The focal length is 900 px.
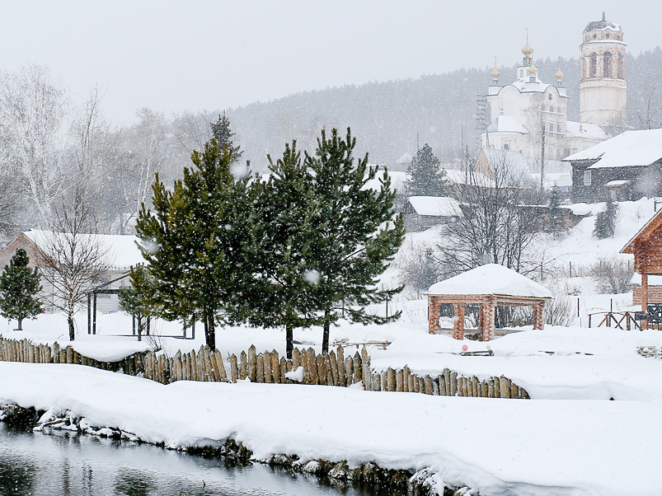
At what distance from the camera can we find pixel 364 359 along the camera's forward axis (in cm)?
2088

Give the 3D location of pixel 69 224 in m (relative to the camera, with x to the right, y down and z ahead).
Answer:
(-11.23, -1.01, 38.27)

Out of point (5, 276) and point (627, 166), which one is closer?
point (5, 276)

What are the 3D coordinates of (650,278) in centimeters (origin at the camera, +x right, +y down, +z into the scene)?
(2059, 194, 5937)

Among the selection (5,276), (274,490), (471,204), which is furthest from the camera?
(471,204)

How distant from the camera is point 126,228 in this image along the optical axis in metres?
74.8

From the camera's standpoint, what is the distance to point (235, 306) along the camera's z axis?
74.1 feet

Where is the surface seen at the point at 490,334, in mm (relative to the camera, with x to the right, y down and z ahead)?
(6133, 3328, 35271)

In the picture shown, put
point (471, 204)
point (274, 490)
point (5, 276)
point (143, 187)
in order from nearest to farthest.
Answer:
1. point (274, 490)
2. point (5, 276)
3. point (471, 204)
4. point (143, 187)

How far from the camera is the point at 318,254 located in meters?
22.3

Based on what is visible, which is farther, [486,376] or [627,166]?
[627,166]

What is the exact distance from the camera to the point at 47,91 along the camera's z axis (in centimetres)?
5702

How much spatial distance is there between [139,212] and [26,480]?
350 inches

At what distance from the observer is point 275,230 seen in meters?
22.9

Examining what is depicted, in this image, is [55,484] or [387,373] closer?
[55,484]

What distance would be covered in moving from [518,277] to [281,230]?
14.6m

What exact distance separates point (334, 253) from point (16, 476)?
948 centimetres

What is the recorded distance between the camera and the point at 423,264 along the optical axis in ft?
196

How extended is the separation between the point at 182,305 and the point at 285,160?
4496 millimetres

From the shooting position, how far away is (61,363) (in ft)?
81.8

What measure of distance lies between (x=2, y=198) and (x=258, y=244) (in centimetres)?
4062

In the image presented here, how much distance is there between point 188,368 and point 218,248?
3.10m

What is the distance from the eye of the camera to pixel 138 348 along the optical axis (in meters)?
24.1
